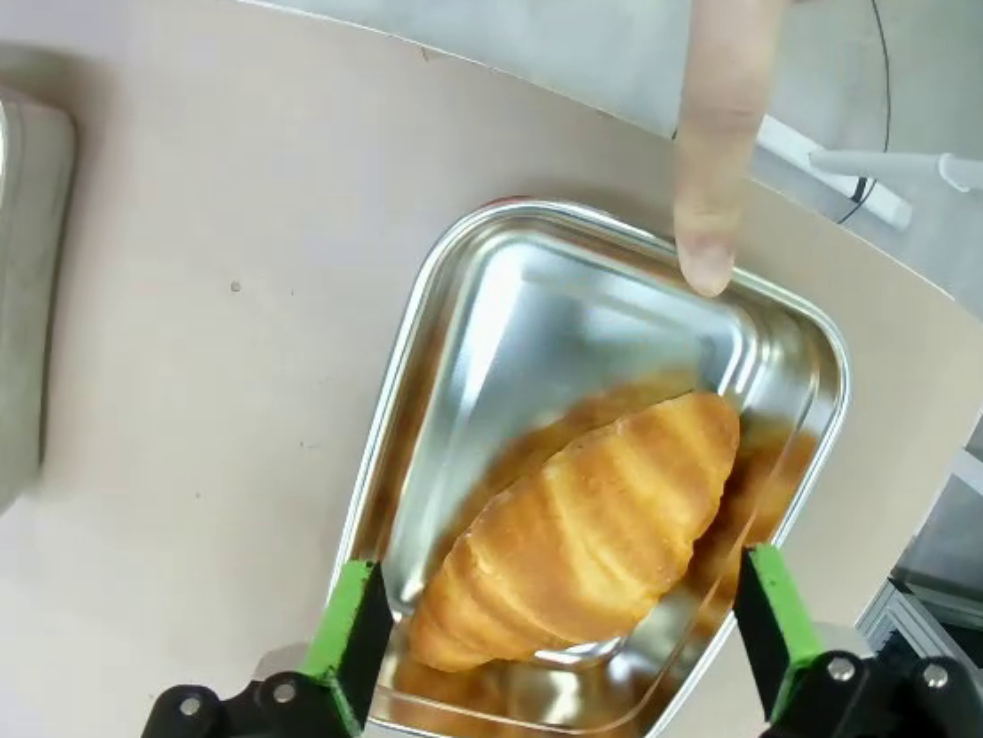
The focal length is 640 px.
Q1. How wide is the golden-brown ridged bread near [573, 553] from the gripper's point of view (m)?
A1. 0.061

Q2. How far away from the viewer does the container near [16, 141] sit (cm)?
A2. 13.8

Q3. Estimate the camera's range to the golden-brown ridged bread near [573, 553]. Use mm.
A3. 194

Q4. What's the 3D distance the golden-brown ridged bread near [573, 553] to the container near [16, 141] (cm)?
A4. 21.7

